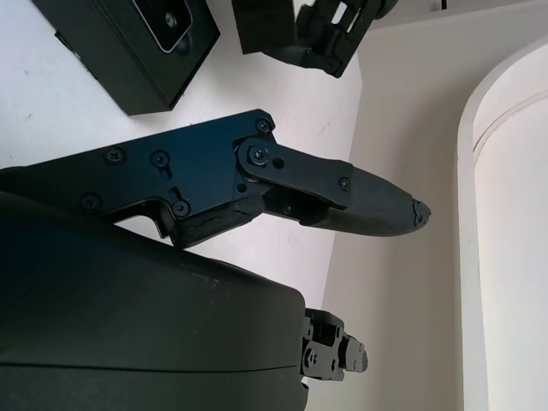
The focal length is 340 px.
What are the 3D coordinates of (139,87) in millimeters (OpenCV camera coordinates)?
(-81, -68, 192)

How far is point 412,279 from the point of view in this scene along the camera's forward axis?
2.253 feet

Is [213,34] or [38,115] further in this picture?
[213,34]

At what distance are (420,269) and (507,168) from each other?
1.027ft

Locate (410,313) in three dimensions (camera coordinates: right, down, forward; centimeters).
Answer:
(25.4, 21.1, 65.6)

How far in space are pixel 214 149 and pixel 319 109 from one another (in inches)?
21.94

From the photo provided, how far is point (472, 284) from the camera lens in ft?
1.800

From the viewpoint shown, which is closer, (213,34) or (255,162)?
(255,162)

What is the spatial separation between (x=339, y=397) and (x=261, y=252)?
1.269 feet

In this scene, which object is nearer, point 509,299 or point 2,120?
point 2,120

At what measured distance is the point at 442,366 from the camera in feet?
1.947

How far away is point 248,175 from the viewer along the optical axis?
0.282 ft

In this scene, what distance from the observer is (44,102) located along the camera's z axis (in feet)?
0.564

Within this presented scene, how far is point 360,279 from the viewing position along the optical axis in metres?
0.718

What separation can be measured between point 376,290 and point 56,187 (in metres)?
0.699

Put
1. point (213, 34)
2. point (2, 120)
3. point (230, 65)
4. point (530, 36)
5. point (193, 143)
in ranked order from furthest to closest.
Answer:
point (530, 36), point (230, 65), point (213, 34), point (2, 120), point (193, 143)

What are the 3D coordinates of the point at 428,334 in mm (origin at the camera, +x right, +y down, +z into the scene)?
(277, 241, 627)

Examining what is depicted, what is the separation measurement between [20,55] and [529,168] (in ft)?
2.897

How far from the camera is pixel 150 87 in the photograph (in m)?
0.190

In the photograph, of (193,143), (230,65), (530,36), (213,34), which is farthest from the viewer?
(530,36)

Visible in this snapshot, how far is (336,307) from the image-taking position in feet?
2.305

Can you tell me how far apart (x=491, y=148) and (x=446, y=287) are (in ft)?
1.189

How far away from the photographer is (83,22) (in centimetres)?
16.5
